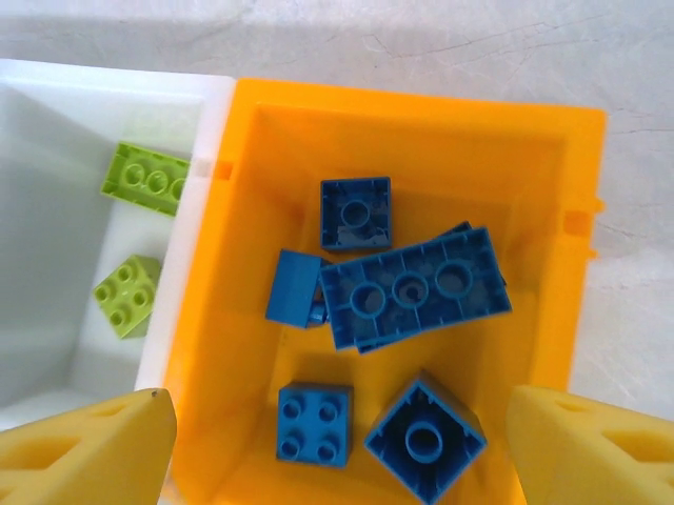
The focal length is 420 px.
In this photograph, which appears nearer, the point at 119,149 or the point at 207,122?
the point at 207,122

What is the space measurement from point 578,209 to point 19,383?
26.0cm

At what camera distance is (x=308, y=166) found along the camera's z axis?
18.7 cm

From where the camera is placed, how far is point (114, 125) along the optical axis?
0.200 m

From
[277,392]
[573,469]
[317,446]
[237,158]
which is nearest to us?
[573,469]

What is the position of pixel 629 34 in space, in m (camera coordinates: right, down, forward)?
(0.139, -0.103, 0.192)

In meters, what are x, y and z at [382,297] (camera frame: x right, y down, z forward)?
(0.019, 0.016, 0.153)

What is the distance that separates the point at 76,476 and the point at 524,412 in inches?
3.19

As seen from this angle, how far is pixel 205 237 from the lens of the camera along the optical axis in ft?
0.463

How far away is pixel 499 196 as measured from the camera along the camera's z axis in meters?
0.182

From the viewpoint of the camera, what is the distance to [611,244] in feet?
0.599

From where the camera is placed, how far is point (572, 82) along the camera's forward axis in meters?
0.195

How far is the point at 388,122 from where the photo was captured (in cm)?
13.8

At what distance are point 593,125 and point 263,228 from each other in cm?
11.8

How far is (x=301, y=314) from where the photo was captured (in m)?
0.175

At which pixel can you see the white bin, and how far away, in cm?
(63, 137), 20.3 cm

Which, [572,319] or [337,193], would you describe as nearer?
[572,319]

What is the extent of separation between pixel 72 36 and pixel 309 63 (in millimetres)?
172

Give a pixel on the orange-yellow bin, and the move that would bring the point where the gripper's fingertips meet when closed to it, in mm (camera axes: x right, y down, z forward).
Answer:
[421, 137], offset (30, -76, 51)
